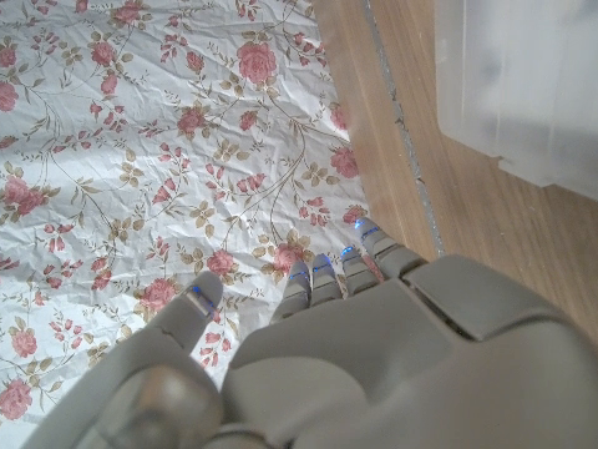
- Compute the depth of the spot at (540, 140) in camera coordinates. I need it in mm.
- It's 107 mm away.
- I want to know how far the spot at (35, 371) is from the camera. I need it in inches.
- About 20.4 in.
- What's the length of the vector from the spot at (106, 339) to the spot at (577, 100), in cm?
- I get 64.0 cm.
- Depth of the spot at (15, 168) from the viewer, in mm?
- Approximately 591 mm.
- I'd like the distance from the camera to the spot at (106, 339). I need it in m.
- Roughly 0.507 m from the viewpoint.
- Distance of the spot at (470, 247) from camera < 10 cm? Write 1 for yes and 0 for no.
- 0
